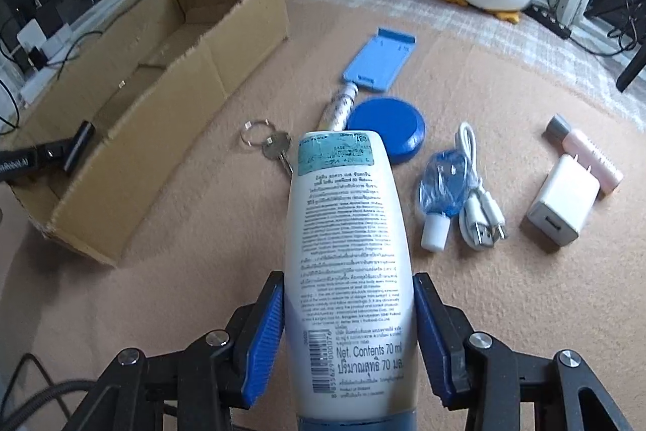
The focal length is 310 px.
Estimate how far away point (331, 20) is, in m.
0.271
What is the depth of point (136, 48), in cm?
24.6
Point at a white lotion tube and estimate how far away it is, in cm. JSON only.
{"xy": [347, 268], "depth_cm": 10.0}
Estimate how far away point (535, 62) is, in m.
0.242
